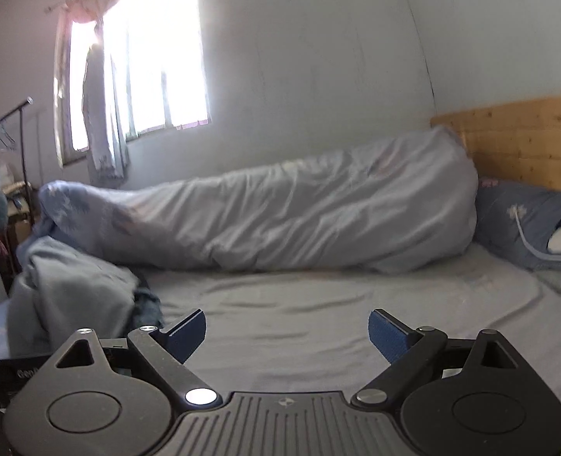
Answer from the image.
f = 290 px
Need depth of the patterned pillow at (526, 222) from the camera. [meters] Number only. 0.493
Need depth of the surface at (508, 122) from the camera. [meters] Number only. 0.739
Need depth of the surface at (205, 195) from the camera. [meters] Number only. 0.885
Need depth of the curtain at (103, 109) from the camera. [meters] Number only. 1.123
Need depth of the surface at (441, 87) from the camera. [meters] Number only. 1.169
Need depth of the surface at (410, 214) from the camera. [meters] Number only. 0.592
